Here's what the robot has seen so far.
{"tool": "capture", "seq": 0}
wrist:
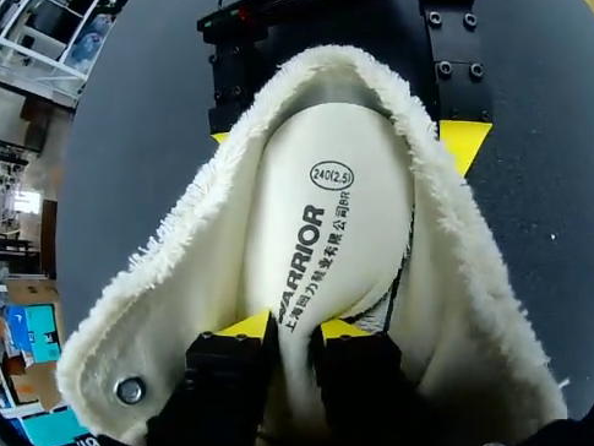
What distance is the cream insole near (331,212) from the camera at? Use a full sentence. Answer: In camera coordinates, the cream insole near (331,212) has a depth of 9.2 cm.
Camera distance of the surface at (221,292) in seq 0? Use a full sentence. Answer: The distance between the lens and the surface at (221,292) in seq 0 is 8.9 cm.
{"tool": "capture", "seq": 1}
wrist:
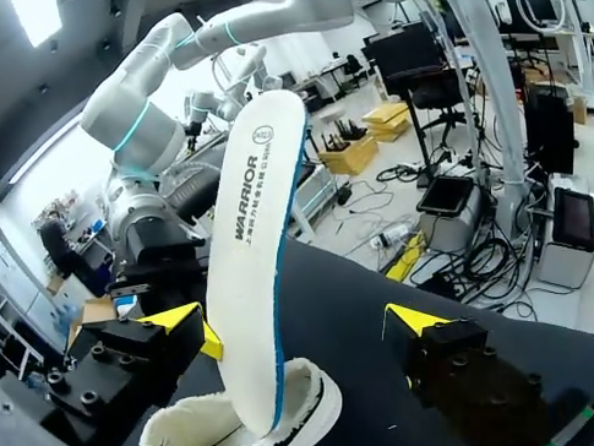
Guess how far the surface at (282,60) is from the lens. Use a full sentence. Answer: By my estimate, the surface at (282,60) is 481.6 cm from the camera.
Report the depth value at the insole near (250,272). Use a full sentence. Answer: The insole near (250,272) is at a depth of 14.3 cm.
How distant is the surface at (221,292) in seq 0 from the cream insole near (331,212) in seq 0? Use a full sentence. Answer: The distance separating the cream insole near (331,212) in seq 0 and the surface at (221,292) in seq 0 is roughly 4.9 cm.
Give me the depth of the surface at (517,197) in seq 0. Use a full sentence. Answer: From where the picture was taken, the surface at (517,197) in seq 0 is about 8.7 cm away.
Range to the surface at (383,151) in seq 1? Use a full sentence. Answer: The surface at (383,151) in seq 1 sits 233.6 cm from the camera.
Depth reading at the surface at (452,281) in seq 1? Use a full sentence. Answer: The distance from the camera to the surface at (452,281) in seq 1 is 88.8 cm.
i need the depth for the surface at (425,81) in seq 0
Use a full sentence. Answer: The camera's distance to the surface at (425,81) in seq 0 comes out to 10.6 cm.
